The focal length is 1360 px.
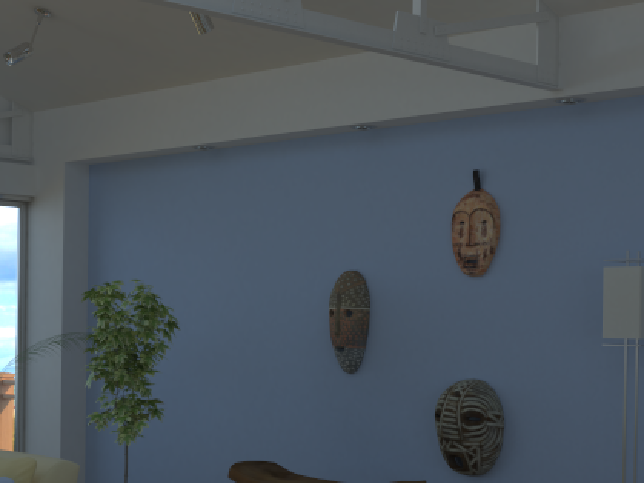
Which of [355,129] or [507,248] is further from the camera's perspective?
[355,129]

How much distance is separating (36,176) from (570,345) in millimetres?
3995

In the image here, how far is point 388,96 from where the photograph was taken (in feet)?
22.3

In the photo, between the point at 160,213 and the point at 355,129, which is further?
the point at 160,213

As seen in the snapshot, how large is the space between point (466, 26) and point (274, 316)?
2.41 metres

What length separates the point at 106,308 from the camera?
21.5 ft

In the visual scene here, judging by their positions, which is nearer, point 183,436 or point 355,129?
point 355,129

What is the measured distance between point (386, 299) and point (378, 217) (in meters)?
0.42

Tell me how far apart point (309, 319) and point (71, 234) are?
2027 mm

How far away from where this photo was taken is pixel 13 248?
8772 mm

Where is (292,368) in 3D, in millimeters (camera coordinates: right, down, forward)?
(-160, 692, 7419)

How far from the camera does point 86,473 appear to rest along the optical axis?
860cm

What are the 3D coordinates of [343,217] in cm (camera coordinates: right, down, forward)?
(11, -12, 723)

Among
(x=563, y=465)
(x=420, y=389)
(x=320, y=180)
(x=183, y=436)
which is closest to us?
(x=563, y=465)

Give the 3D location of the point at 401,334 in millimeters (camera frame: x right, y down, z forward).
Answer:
(399, 471, 6922)

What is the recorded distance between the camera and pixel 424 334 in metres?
6.82

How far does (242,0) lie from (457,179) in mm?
2275

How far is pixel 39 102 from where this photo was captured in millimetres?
8652

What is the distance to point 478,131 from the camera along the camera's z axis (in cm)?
668

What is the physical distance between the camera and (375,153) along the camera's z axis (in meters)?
7.11

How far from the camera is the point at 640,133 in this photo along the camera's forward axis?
611cm

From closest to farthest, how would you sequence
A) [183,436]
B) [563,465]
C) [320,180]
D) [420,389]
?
[563,465] < [420,389] < [320,180] < [183,436]

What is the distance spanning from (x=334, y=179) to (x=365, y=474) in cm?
156
